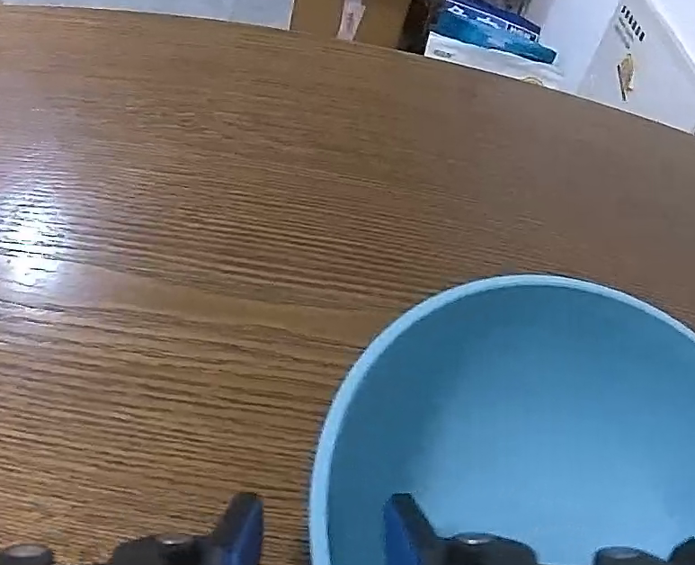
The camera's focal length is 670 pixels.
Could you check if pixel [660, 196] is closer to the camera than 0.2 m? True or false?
false
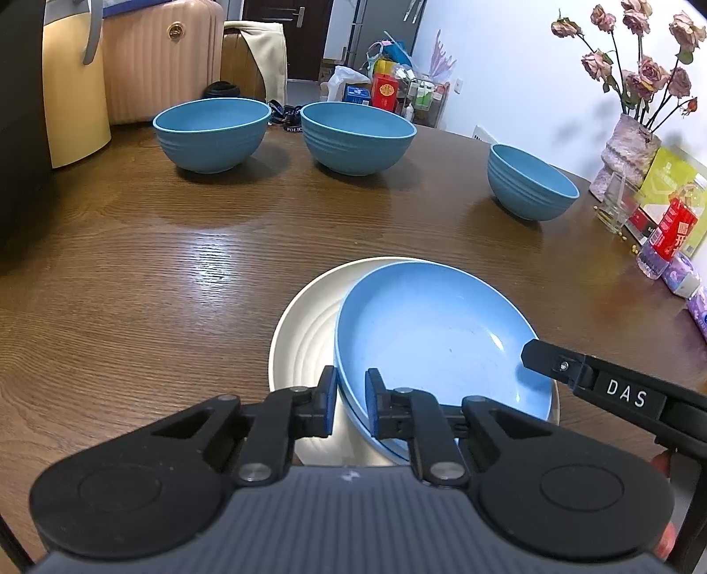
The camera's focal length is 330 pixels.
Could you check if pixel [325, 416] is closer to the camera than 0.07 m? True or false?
false
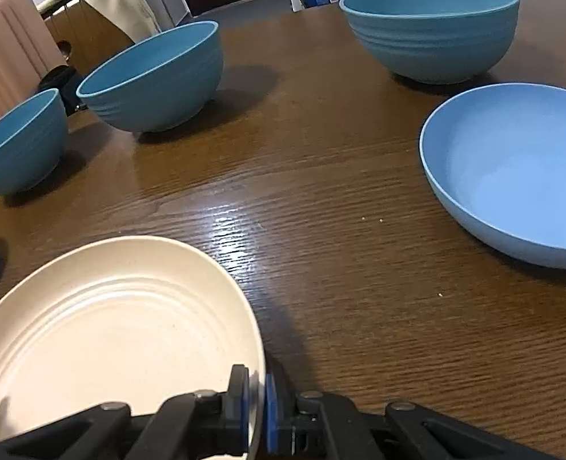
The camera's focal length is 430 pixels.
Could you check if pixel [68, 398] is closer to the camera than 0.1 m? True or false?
false
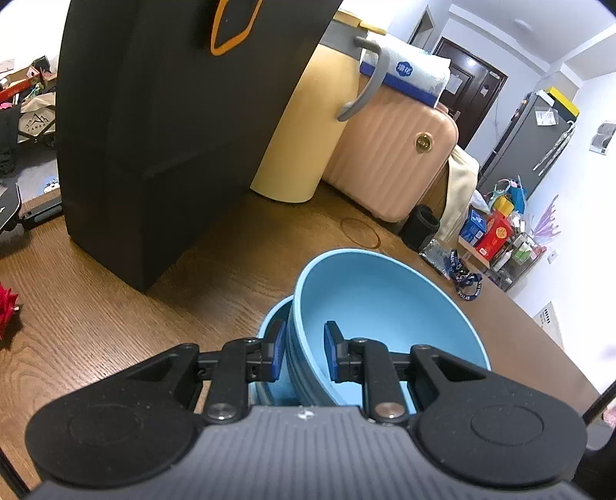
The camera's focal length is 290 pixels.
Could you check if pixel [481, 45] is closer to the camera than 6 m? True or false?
true
